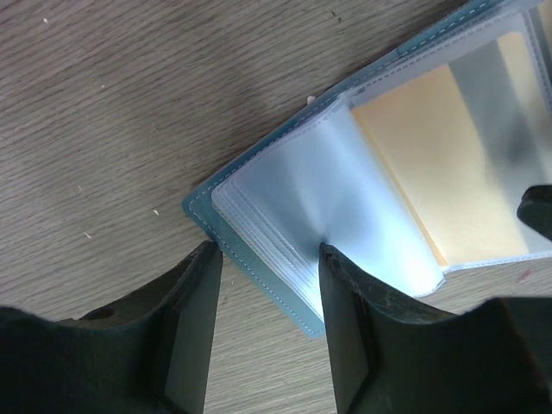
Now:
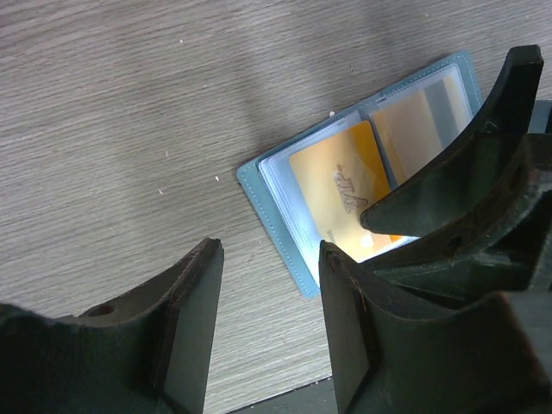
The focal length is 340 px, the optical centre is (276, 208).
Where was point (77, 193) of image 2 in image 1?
out of view
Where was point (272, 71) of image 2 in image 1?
[201, 45]
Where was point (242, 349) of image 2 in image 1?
[235, 390]
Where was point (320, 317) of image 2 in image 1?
[326, 360]
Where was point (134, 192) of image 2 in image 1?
[55, 239]
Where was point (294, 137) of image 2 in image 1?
[256, 143]
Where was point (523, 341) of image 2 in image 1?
on the gripper
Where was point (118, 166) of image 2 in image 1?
[25, 211]
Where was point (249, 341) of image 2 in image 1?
[242, 383]
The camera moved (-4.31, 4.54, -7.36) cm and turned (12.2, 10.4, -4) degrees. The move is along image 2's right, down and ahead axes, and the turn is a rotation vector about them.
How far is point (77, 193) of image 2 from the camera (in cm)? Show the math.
Match in image 1: out of view, so can't triangulate
Depth ≈ 19.4 cm
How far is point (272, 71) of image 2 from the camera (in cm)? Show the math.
Match in image 1: (201, 45)
Lens distortion: small
Corrected for the turn = (201, 45) rotated by (-12.2, -10.4, 4) degrees = (151, 114)
Parallax in x = 151 - 272 = -121 px
Pixels from centre = 151 - 276 = -125 px
Depth = (focal length × move right - pixels from centre × move ahead) / parallax = (340 × (-4.31) - (-125) × (-7.36)) / (-121) = (-1465.4 - 920) / (-121) = -2385.4 / (-121) = 19.7 cm
